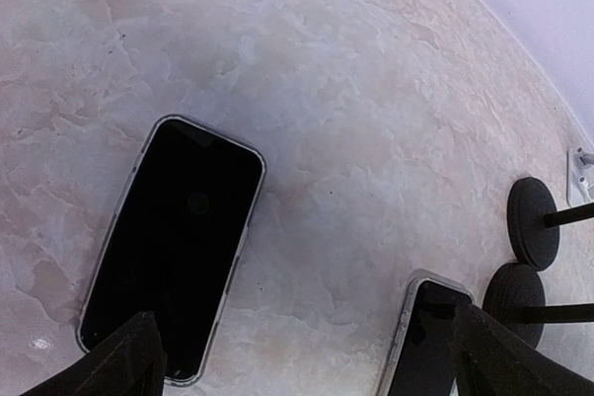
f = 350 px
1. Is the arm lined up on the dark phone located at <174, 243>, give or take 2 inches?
no
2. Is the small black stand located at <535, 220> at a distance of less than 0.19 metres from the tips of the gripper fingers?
no
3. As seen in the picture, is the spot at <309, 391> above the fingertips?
no
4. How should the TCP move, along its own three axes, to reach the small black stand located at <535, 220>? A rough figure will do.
0.26 metres to the right, 0.12 metres down and 0.20 metres forward
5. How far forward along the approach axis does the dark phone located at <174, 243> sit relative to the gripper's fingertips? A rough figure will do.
0.08 metres
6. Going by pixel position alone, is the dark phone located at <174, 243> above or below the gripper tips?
above
